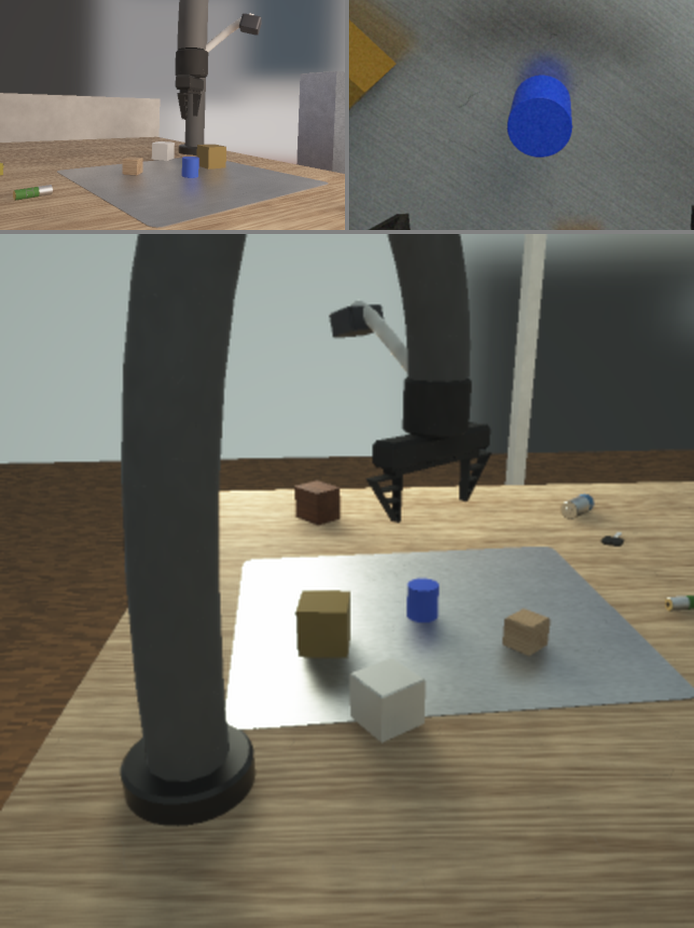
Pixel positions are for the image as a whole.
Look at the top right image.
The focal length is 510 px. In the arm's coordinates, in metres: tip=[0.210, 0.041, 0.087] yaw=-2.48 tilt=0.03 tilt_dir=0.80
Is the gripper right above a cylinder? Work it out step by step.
Cylinder: at (540, 117)
Where the gripper would land: (553, 130)
Gap right in the image ~ -0.007 m
Gap up in the image ~ 0.007 m
Image right, in the arm's axes = (cos(yaw), sin(yaw)) = (cos(-2.48), sin(-2.48)) = (-0.789, -0.614)
Image up, in the arm's axes = (-sin(yaw), cos(yaw)) = (0.614, -0.789)
Move = gap right * image right + gap up * image up = -0.007 * (-0.789, -0.614) + 0.007 * (0.614, -0.789) = (0.010, -0.001) m
New position = tip + move = (0.210, 0.041) + (0.010, -0.001) = (0.220, 0.040) m
Distance to move = sqrt(0.010**2 + (-0.001)**2) = 0.010 m
Lined up (within 0.02 m)? 0.010 < 0.02, so yes
